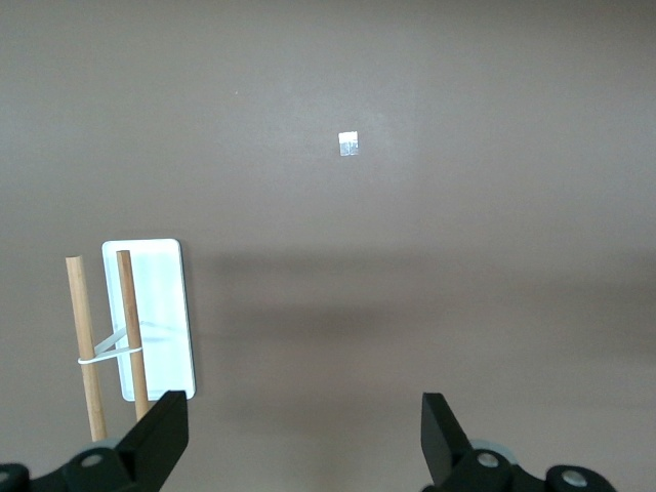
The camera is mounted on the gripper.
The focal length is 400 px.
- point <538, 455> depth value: 61.4 cm.
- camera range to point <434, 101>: 52.4 cm.
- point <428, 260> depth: 56.0 cm.
